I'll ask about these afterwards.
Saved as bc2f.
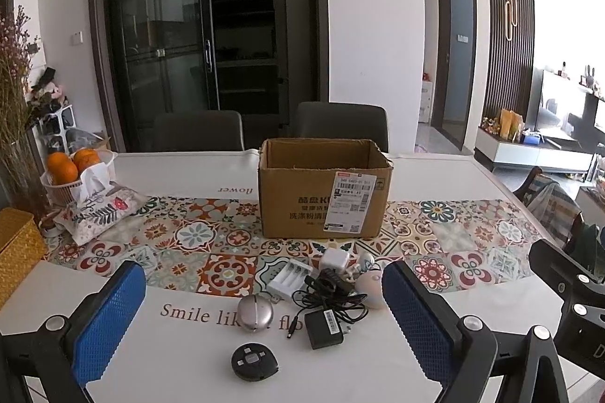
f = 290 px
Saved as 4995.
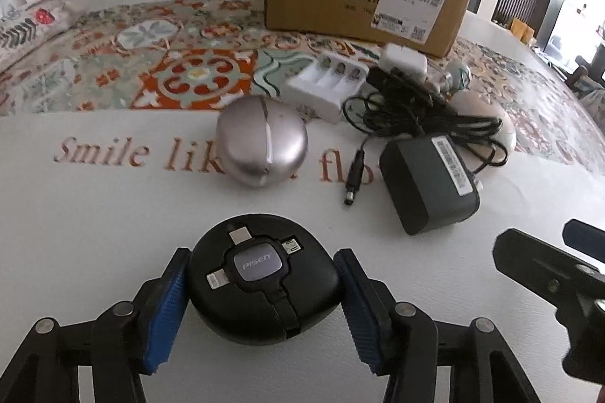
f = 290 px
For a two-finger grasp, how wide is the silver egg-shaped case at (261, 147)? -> 5.0 centimetres.
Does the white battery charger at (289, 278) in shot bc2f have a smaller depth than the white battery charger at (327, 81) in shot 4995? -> Nope.
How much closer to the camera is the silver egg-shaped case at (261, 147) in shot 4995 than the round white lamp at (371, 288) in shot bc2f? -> 25.1 centimetres.
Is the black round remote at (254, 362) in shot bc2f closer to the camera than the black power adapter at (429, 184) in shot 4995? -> Nope.
